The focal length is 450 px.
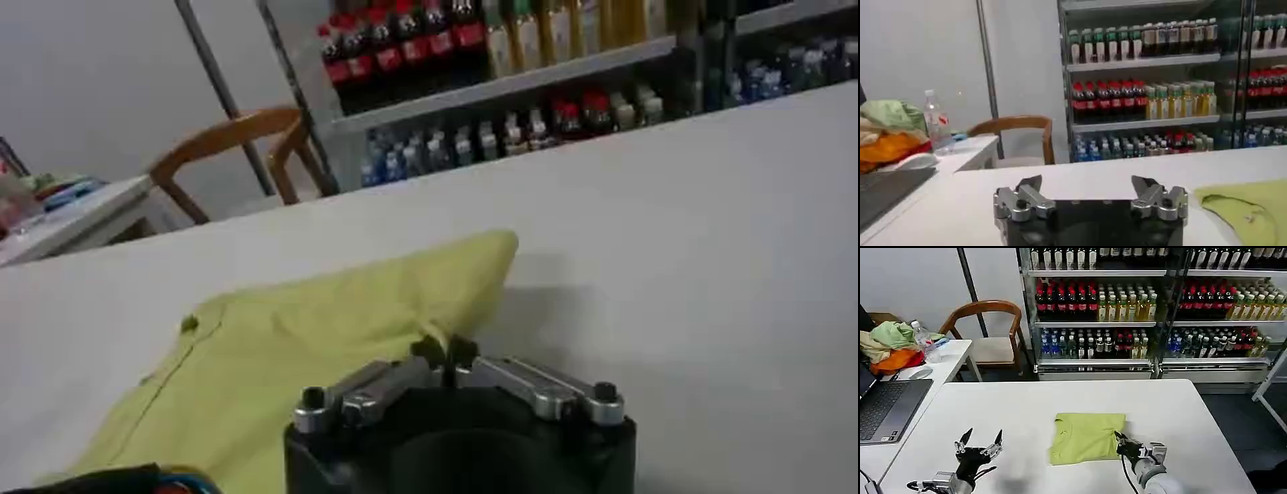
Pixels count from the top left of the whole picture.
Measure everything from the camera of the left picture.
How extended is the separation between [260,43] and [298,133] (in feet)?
2.158

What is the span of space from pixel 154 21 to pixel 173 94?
27.4 centimetres

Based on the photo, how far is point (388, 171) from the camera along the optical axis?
131.2 centimetres

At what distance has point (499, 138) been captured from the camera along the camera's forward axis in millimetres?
1295

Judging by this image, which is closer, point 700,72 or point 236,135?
point 700,72

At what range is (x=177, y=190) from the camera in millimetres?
1491

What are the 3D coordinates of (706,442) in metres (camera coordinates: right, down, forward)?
(0.114, 0.078, 0.184)

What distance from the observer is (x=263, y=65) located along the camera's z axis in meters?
1.759

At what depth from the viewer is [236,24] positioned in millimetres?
1689

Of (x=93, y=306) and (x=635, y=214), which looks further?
(x=93, y=306)

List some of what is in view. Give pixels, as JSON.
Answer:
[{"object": "T-shirt", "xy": [308, 363]}]

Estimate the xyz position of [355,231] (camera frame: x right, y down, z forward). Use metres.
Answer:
(-0.079, -0.024, 0.448)

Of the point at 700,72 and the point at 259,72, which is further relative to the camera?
the point at 259,72

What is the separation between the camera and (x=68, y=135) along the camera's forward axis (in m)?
2.038

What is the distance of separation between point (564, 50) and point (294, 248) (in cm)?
92.7

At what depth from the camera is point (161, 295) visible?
0.448 m

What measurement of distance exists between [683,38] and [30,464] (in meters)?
1.269

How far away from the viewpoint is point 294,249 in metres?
0.451
